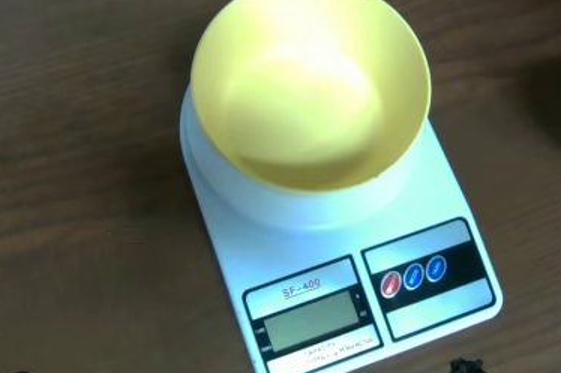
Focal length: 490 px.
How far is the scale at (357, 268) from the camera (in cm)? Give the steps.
Real span ~ 15.1 cm
Edge pixels: (214, 251), (448, 166)
Apparent span = sqrt((448 - 214)**2 + (251 - 166)**2) = 249 px
Depth = focal length * real span / apparent span = 490 * 15.1 / 249 = 29.7 cm
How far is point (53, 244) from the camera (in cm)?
30.1
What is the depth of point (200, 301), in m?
0.295
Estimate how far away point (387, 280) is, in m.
0.282
